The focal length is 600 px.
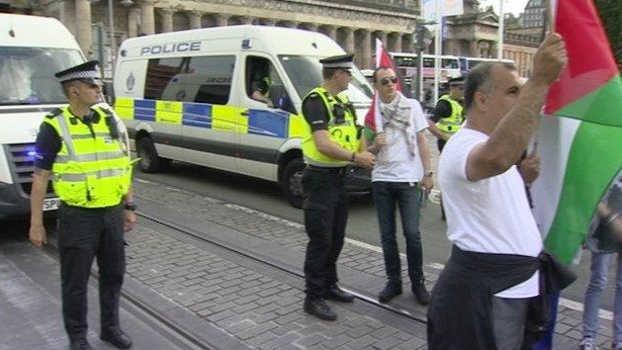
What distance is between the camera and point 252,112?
9041 millimetres

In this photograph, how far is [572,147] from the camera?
239 centimetres

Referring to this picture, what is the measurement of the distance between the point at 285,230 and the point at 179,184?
13.0 ft

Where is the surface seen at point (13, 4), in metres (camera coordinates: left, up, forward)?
(27.98, 16.04, 56.10)

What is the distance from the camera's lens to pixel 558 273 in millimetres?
2428

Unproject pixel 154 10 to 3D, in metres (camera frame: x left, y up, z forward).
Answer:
(17.11, 17.93, 65.03)

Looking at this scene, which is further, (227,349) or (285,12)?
(285,12)

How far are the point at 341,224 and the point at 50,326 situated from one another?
2.36 m

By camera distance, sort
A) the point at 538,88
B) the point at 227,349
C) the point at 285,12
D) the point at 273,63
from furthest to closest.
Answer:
the point at 285,12 → the point at 273,63 → the point at 227,349 → the point at 538,88

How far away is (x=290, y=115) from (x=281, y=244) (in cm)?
234

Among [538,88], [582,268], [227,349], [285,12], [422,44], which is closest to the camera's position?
[538,88]

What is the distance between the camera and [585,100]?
2312 millimetres

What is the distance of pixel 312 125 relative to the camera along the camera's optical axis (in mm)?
4426

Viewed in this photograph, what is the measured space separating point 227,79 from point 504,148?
7878mm

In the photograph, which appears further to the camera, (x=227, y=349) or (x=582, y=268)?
(x=582, y=268)

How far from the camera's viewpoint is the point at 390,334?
4288 mm

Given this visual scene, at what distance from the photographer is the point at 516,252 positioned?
2269mm

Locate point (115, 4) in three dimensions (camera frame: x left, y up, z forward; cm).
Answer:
(2088, 1823, 6375)

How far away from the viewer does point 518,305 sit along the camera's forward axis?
2.28 meters

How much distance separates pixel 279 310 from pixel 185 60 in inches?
269

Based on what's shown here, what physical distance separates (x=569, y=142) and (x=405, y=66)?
47.4 m

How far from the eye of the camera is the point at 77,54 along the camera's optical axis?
8.45 meters

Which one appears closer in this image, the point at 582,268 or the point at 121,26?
the point at 582,268
